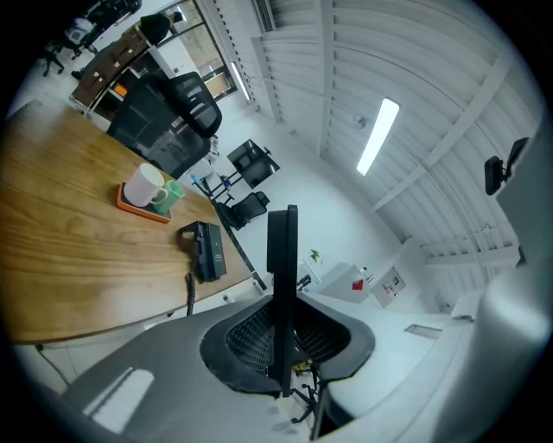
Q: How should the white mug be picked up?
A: Grip it gently by its handle or around its sides, keeping it upright in case there is something in it.
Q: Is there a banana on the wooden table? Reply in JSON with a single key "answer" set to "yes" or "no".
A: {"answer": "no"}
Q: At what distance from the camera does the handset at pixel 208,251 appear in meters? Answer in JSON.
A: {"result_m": 0.38}
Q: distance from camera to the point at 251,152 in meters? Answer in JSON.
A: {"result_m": 2.43}
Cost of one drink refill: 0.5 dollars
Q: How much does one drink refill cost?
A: One drink refill costs 0.5 dollars.
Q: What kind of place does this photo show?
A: It shows an office with desks, swivel chairs and a white ceiling with exposed beams.
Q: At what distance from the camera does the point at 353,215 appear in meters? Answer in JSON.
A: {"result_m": 2.14}
